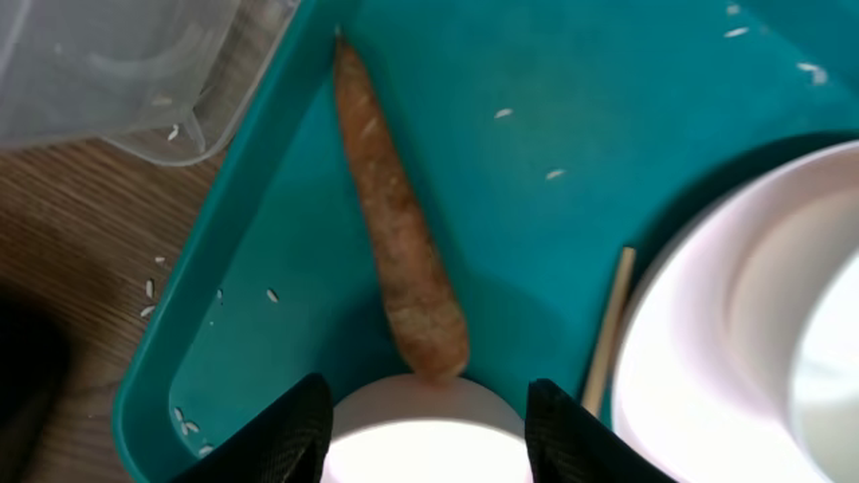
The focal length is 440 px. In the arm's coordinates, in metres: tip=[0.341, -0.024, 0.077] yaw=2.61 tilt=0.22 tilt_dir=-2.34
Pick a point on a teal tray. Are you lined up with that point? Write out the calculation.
Teal tray: pixel (663, 108)
Spot straight below the gripper: (419, 300)
Error right in the image ≈ 0.092 m
Error up in the image ≈ 0.067 m
Image right, in the arm's axes = (cos(yaw), sin(yaw)) = (cos(2.61), sin(2.61)) = (-0.862, 0.507)
Image up, in the arm's axes = (-sin(yaw), cos(yaw)) = (-0.507, -0.862)
Move = error right × image right + error up × image up = 0.092 × (-0.862, 0.507) + 0.067 × (-0.507, -0.862) = (-0.113, -0.011) m
Goal = tip + move = (0.341, -0.024) + (-0.113, -0.011) = (0.228, -0.035) m
Length of the move = √((-0.113)² + (-0.011)²) = 0.114 m
Lined up (within 0.02 m)? 0.114 ≥ 0.02, so no
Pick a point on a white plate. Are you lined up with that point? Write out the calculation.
White plate: pixel (746, 269)
Spot straight below the gripper: (419, 300)
Error right in the image ≈ 0.126 m
Error up in the image ≈ 0.007 m
Image right, in the arm's axes = (cos(yaw), sin(yaw)) = (cos(2.61), sin(2.61)) = (-0.862, 0.507)
Image up, in the arm's axes = (-sin(yaw), cos(yaw)) = (-0.507, -0.862)
Move = error right × image right + error up × image up = 0.126 × (-0.862, 0.507) + 0.007 × (-0.507, -0.862) = (-0.112, 0.058) m
Goal = tip + move = (0.341, -0.024) + (-0.112, 0.058) = (0.229, 0.034) m
Length of the move = √((-0.112)² + 0.058²) = 0.126 m
Lined up (within 0.02 m)? 0.126 ≥ 0.02, so no
